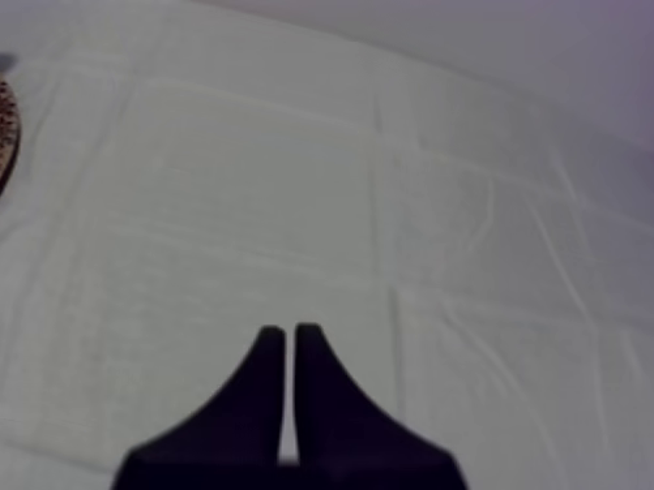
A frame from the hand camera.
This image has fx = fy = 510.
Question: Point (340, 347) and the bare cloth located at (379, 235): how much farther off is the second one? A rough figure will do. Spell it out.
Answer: Eight centimetres.

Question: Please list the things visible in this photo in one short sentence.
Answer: The photo shows a pale, creased cloth, a dark two-fingered gripper, and part of a brown, dark-patterned object with a curved edge.

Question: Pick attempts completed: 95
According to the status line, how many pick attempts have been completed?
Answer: 95 pick attempts

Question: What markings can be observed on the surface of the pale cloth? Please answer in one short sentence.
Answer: The cloth is marked by straight fold creases and several wrinkles.

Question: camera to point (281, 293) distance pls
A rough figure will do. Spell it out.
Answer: Thirty-three centimetres.

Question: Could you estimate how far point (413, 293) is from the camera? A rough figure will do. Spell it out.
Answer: Thirty-six centimetres.

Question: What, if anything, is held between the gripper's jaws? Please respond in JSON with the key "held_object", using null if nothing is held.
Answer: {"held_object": null}

